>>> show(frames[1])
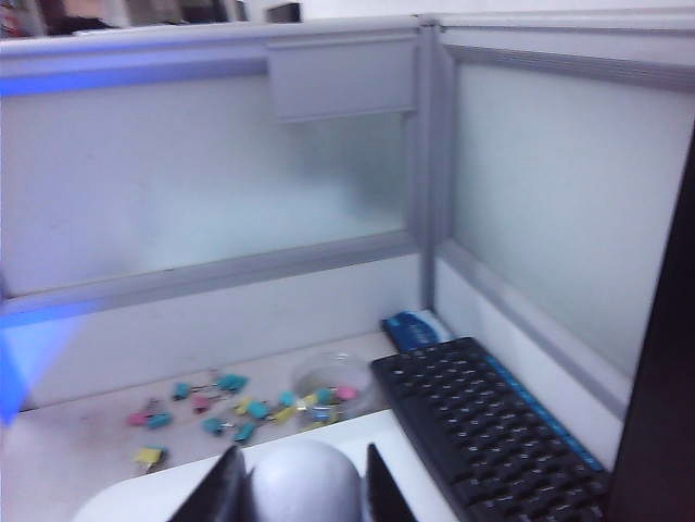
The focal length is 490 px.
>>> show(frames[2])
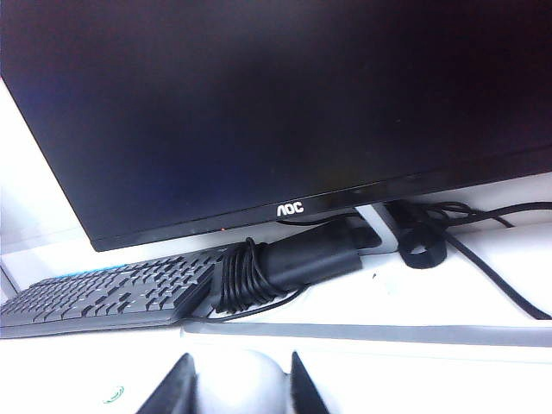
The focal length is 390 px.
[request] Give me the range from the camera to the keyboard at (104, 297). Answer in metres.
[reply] 0.473
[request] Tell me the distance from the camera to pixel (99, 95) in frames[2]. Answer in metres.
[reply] 0.344
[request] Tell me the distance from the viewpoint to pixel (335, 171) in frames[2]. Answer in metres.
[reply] 0.279
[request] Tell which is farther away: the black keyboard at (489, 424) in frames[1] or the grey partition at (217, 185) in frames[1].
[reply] grey partition
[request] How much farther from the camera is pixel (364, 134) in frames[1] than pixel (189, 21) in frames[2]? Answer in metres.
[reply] 0.385
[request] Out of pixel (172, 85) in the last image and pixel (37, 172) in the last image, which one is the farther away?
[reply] pixel (37, 172) in the last image
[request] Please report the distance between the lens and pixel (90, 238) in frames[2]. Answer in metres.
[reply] 0.450
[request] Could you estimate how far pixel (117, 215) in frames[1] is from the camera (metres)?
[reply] 0.602
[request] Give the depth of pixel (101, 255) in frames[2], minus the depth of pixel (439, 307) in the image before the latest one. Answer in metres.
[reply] -0.149
